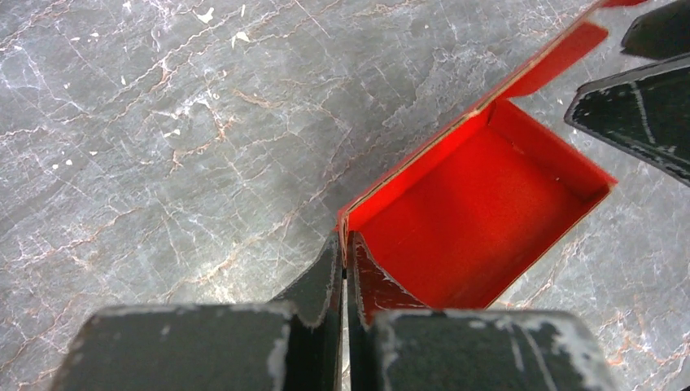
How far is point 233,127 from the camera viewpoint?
0.214 meters

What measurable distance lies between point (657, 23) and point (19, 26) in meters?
0.321

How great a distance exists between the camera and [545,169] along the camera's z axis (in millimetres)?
210

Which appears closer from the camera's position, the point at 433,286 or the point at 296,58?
the point at 433,286

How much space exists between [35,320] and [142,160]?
102mm

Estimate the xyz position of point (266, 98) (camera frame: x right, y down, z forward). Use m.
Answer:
(-0.052, -0.061, 0.218)

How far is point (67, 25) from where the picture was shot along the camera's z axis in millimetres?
205

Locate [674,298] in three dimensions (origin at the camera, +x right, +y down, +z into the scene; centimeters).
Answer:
(22.9, 7.2, 24.7)

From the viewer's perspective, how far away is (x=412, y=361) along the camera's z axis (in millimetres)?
31

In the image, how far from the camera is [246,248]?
20.8 cm

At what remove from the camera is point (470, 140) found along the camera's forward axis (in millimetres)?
225

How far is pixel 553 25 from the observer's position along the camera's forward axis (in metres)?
0.255

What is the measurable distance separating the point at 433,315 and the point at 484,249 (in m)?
0.186

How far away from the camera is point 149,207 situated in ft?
0.664

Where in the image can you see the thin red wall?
[423, 163]

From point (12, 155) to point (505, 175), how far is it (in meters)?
0.285

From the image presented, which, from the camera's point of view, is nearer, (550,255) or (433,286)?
(433,286)
